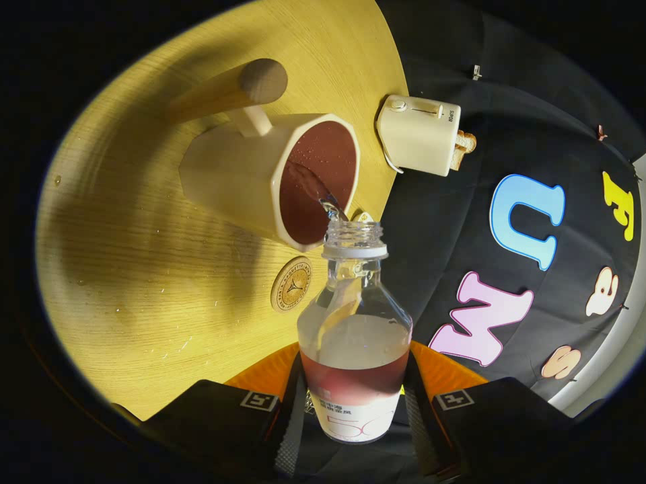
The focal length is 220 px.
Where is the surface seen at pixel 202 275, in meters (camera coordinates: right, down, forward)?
(-0.111, 0.032, 0.177)

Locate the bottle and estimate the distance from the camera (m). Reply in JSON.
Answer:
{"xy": [354, 336], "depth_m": 0.090}

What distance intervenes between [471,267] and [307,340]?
648mm

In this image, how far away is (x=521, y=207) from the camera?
0.49 meters

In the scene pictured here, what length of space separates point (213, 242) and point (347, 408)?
0.18 m

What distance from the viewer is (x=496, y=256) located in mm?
525

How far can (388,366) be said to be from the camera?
3.44 inches

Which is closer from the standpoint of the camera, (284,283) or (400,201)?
(284,283)

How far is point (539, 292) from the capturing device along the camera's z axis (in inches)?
17.47

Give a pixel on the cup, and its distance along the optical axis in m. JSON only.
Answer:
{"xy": [272, 178], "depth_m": 0.072}

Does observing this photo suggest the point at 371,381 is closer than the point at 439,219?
Yes

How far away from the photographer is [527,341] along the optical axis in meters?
0.44

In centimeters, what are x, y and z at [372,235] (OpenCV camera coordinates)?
(2.3, -0.3, 10.0)

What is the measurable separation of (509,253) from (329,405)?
712 mm

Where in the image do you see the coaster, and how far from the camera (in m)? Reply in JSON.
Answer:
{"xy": [291, 284], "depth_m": 0.293}

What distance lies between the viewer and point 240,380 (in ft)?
0.28

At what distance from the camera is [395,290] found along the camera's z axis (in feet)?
2.14

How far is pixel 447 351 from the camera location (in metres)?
0.57

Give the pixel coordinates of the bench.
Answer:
(144, 269)

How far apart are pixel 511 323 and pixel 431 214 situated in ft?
1.70

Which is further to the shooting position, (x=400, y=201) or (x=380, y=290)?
(x=400, y=201)
